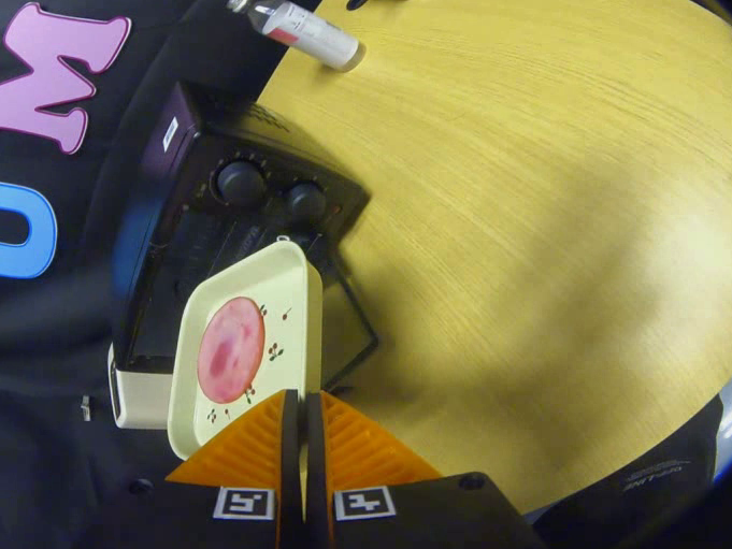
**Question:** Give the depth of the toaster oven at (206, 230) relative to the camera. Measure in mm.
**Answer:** about 270 millimetres

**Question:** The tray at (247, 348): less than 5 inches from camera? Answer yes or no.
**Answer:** no

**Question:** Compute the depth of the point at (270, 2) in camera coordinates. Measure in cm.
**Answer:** about 28.1 centimetres

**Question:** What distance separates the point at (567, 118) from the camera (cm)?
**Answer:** about 20.4 centimetres

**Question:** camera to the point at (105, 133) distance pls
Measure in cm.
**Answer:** about 55.3 centimetres

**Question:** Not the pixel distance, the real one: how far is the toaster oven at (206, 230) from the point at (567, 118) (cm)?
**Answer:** about 30.6 centimetres

